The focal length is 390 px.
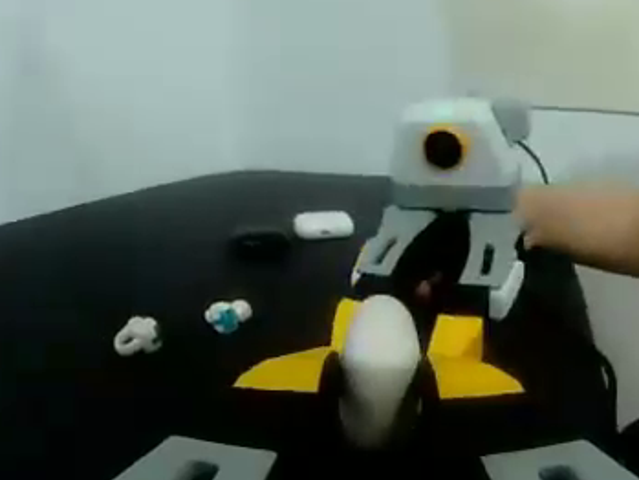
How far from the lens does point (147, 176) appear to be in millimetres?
699

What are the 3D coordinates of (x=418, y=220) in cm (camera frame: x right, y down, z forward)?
(5.9, -1.1, 22.9)

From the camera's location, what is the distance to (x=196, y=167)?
80.8cm

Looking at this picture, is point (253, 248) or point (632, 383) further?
point (632, 383)

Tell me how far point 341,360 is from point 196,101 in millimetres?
777

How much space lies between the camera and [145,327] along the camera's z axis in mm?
193

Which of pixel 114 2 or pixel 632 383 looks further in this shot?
pixel 632 383

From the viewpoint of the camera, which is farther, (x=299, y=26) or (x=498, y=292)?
(x=299, y=26)

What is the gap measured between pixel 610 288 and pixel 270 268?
2.193 feet

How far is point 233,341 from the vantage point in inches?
8.18

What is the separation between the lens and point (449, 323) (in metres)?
0.161

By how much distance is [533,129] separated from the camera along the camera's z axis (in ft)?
2.029

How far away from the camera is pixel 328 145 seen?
81.0 cm

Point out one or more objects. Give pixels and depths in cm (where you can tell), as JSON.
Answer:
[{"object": "desk", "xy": [2, 345]}, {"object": "white earphone", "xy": [140, 336], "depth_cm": 18.9}, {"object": "teal earphone", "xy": [227, 314], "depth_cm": 21.6}]

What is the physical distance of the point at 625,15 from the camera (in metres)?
0.459

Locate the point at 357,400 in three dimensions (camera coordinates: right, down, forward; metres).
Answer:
(0.010, 0.051, 0.114)

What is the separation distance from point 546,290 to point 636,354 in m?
0.668

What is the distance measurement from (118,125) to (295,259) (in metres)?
0.499
